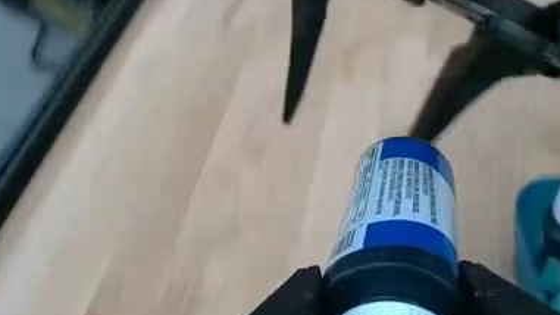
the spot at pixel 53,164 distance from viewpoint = 45 cm
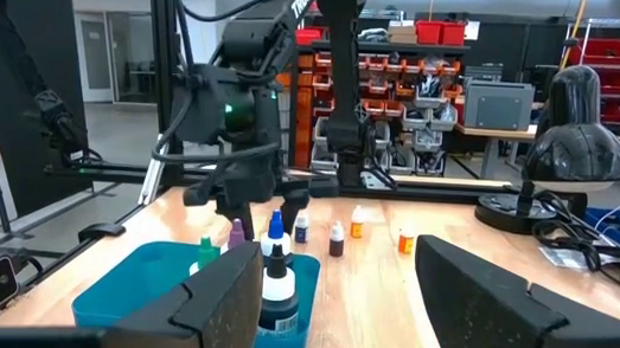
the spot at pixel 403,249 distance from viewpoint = 55 cm
